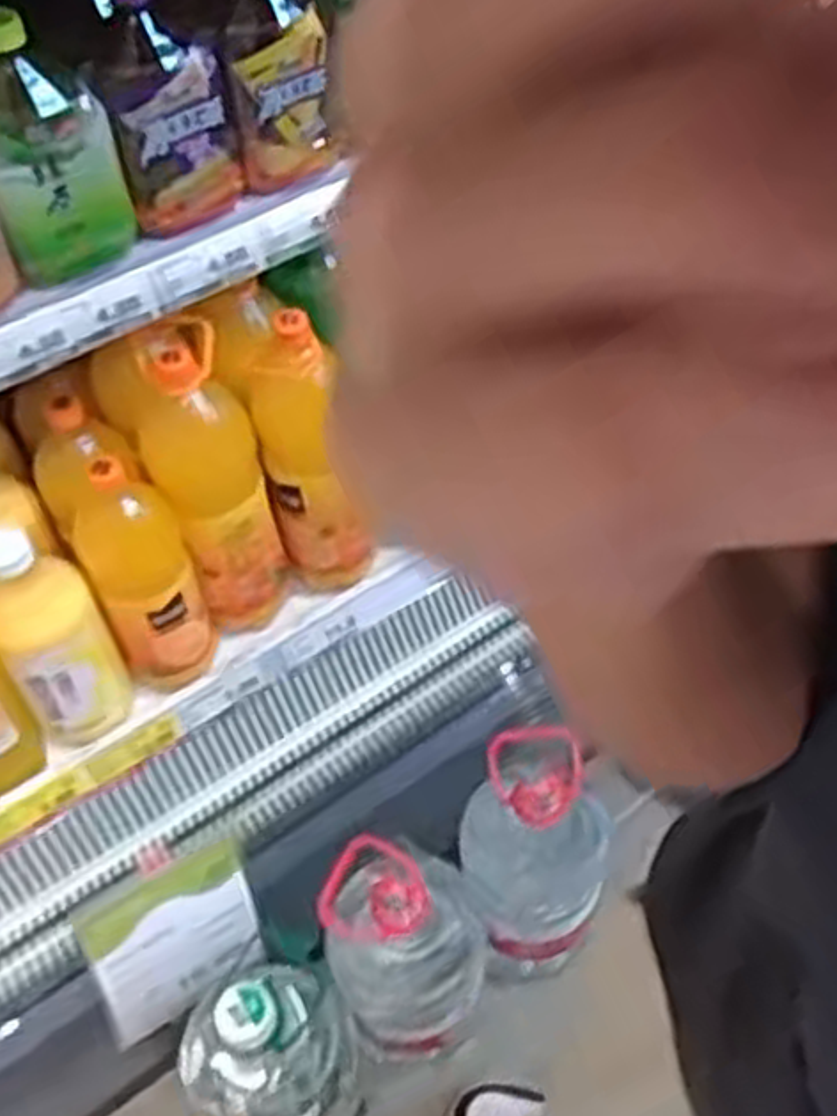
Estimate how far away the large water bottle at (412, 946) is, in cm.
123.1
